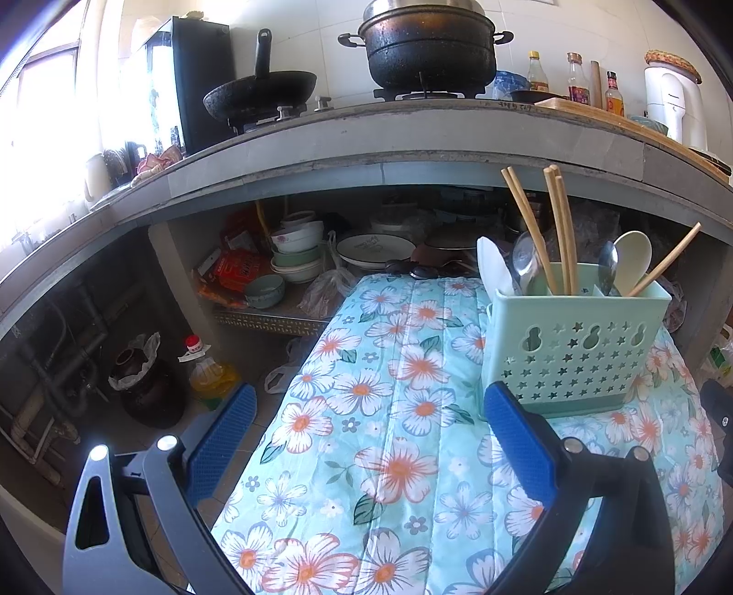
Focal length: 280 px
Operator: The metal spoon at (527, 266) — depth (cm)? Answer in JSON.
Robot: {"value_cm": 22.5}
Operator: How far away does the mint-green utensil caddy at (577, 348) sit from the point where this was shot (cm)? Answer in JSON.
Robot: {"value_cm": 18.2}
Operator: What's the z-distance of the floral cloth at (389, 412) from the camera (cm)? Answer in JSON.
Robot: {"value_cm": 26.3}
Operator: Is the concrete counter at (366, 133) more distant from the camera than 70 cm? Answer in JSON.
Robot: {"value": false}
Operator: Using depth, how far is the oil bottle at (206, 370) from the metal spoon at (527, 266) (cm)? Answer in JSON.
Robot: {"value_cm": 79.6}
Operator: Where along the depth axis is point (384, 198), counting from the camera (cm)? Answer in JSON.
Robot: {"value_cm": 82.0}
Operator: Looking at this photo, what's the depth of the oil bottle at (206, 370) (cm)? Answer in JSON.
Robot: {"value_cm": 69.8}
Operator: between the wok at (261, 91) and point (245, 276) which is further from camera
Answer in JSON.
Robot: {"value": "point (245, 276)"}
